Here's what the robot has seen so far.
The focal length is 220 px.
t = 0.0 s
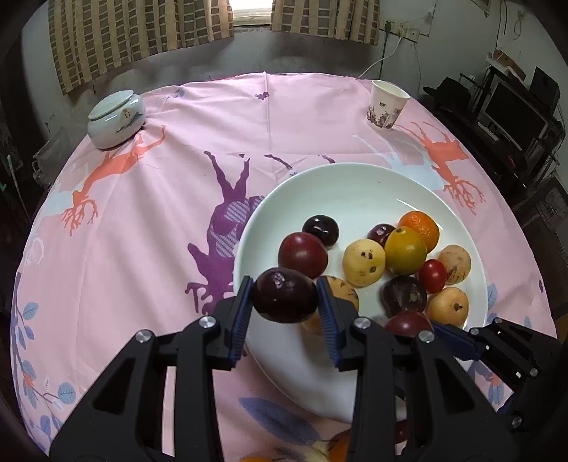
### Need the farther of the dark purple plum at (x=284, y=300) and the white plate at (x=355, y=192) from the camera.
The white plate.

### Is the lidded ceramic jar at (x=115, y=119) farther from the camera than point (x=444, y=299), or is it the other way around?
The lidded ceramic jar at (x=115, y=119).

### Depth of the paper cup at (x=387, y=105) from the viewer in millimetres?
About 297 mm.

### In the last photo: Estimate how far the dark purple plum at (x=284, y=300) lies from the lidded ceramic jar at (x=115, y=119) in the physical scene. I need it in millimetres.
About 422 mm.

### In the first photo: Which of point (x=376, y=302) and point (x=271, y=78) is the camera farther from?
Point (x=271, y=78).

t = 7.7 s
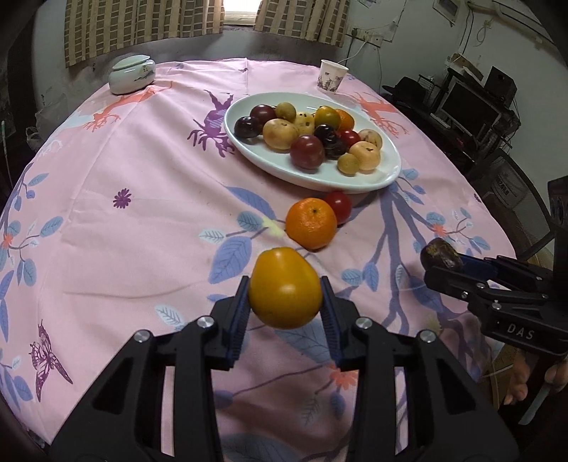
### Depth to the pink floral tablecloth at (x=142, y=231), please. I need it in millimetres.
About 173 mm.

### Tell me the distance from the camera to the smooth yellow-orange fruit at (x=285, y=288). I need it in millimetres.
About 95 mm.

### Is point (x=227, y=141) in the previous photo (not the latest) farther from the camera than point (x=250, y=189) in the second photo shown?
Yes.

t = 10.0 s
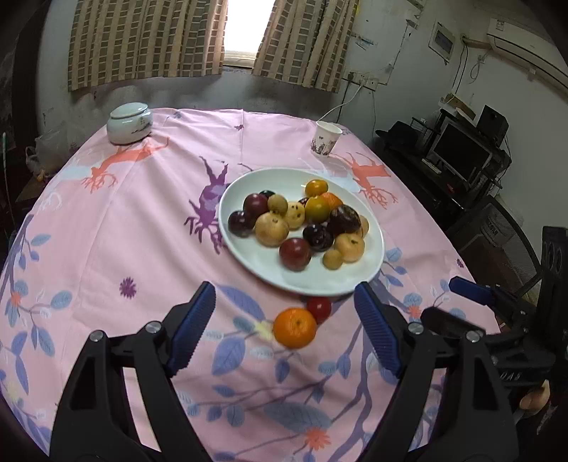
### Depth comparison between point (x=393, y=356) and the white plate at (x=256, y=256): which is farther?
The white plate at (x=256, y=256).

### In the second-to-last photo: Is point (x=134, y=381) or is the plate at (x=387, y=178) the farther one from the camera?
The plate at (x=387, y=178).

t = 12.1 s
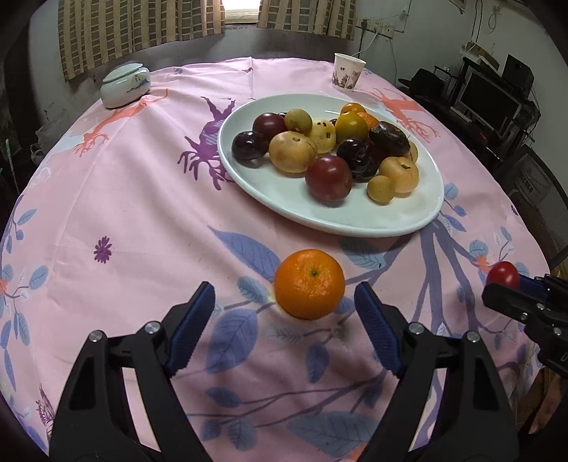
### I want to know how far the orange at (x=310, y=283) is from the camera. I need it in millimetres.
About 122 mm.

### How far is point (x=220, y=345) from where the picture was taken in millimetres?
About 120 mm.

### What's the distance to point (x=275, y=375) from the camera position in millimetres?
About 112 mm.

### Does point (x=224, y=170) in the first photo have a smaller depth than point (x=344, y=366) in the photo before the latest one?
No.

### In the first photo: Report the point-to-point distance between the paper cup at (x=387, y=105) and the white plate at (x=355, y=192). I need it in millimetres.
About 201 mm.

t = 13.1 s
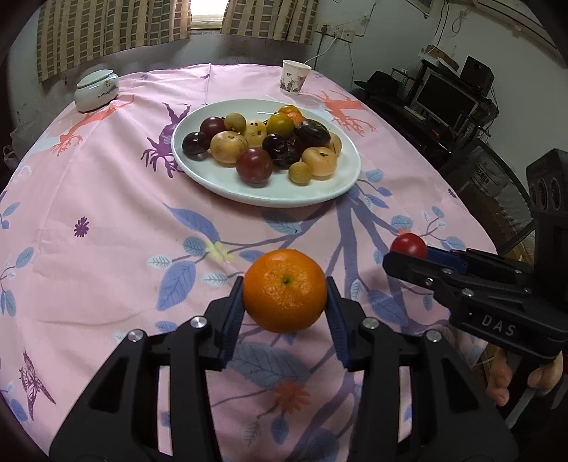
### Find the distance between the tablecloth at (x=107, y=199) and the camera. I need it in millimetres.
About 195 mm.

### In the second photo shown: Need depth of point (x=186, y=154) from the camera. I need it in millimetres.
About 245 mm.

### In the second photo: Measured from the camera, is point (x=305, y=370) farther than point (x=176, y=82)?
No.

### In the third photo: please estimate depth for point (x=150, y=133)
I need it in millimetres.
About 479 mm.

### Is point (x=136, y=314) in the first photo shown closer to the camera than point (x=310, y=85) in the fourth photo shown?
Yes.

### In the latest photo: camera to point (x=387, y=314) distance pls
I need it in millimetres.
About 183 mm.

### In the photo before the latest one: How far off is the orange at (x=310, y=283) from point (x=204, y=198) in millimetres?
About 124 mm.

